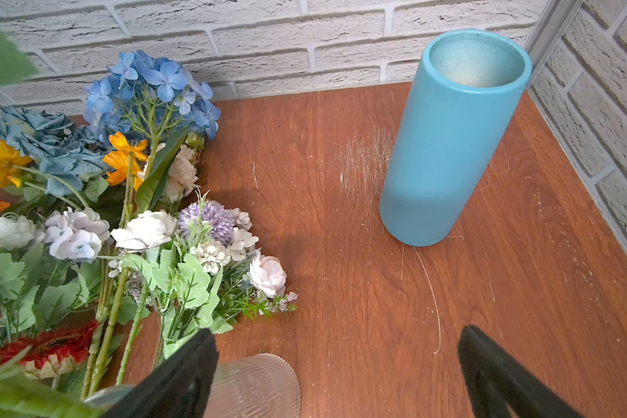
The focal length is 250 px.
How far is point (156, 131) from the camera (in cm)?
37.8
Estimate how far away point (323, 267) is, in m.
0.329
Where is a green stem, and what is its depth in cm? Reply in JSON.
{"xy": [48, 175], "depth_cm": 33.9}
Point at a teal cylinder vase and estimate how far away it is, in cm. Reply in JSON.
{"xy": [472, 74], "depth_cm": 20.7}
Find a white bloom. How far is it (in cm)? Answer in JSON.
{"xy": [148, 231], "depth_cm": 25.7}
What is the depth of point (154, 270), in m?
0.264
